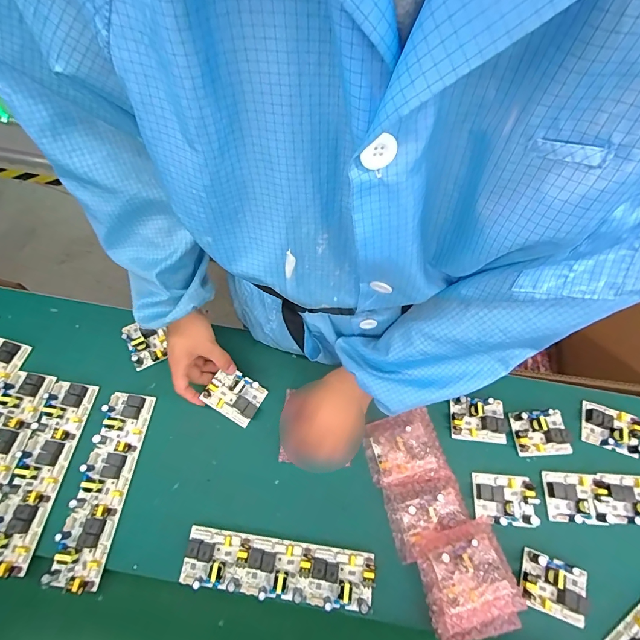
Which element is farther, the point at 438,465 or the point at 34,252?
the point at 34,252

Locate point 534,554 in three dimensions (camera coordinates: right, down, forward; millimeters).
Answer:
(282, 308, 479)

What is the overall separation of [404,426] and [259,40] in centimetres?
47.6

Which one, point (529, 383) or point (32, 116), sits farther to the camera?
point (529, 383)

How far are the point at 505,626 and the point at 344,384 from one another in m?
0.344

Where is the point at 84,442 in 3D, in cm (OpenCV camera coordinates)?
(-33.9, 17.6, 52.5)

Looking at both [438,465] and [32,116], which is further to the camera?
[438,465]

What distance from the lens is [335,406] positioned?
481 millimetres

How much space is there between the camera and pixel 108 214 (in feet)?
1.291

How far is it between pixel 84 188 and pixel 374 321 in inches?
13.36

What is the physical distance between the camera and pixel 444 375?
1.366 ft

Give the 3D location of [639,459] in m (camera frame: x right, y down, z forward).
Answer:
(0.470, 0.205, 0.536)

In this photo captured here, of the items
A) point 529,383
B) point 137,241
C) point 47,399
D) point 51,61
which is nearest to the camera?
point 51,61

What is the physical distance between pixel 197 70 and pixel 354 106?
80mm

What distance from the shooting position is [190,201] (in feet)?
0.846

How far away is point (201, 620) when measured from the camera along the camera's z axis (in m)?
0.459

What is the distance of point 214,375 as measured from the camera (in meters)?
0.539

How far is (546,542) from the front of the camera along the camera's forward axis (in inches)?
19.39

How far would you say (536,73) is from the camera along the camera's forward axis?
17.0 centimetres

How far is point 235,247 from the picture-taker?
300mm

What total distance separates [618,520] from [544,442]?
127mm

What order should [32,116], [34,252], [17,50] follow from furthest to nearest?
[34,252] → [32,116] → [17,50]

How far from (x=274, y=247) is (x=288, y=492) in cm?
37.8
